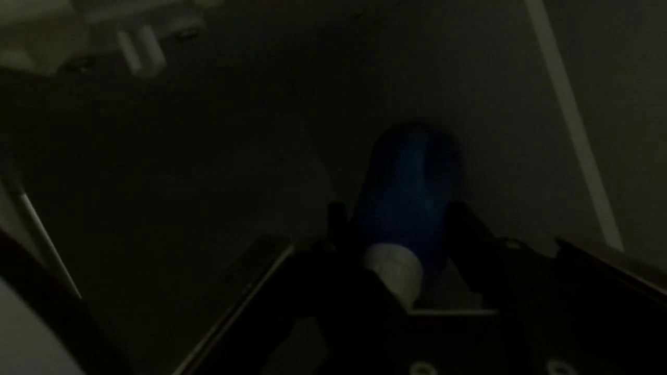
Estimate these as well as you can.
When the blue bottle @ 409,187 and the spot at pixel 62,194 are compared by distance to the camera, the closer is the blue bottle @ 409,187.
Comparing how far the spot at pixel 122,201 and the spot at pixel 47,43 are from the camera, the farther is the spot at pixel 122,201.
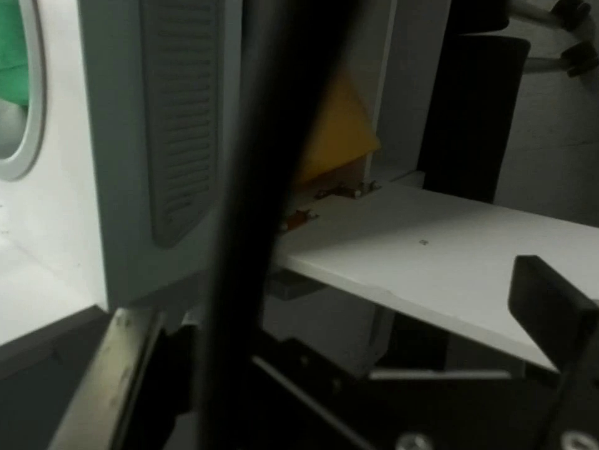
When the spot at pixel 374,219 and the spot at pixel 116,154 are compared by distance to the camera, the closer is the spot at pixel 116,154.
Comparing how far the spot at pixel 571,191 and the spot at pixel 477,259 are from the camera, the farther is the spot at pixel 571,191.
